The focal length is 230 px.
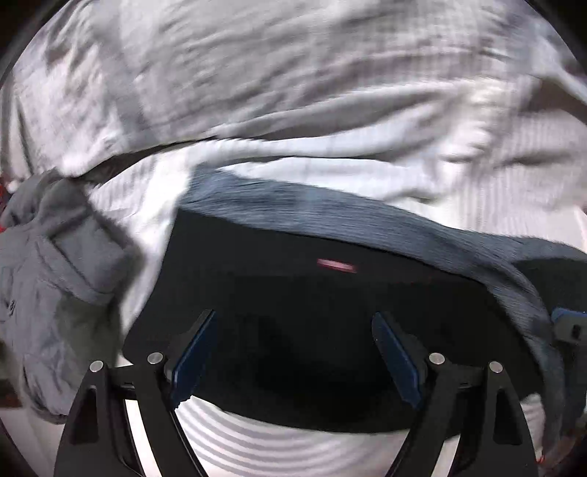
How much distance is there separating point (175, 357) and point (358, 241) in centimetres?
16.2

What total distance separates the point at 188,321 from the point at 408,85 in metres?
0.313

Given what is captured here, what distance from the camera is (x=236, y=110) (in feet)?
0.660

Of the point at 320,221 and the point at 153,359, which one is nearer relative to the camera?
the point at 153,359

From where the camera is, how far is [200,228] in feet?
0.658

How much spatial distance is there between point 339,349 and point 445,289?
117 millimetres

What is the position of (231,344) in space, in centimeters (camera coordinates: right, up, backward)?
(-5.1, -7.9, -17.0)

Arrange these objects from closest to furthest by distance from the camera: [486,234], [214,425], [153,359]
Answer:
[153,359], [214,425], [486,234]

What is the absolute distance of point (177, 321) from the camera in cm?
17.5

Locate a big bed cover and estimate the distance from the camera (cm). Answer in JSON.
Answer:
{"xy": [294, 91], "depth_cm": 18.4}

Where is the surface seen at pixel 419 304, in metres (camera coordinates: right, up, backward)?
(0.112, -0.051, -0.176)

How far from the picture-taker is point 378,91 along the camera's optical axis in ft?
0.583

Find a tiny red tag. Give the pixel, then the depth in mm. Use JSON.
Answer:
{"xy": [335, 265], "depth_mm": 186}

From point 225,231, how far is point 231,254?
2.2cm

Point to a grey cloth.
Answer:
(55, 293)

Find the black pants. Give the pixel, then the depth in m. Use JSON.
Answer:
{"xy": [294, 323], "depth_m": 0.177}

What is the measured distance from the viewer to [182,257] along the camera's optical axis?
19.7 cm

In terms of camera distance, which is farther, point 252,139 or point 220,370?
point 252,139

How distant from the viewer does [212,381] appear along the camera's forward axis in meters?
0.160

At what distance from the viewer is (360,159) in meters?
0.230

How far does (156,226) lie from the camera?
234mm

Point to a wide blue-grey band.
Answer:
(367, 223)
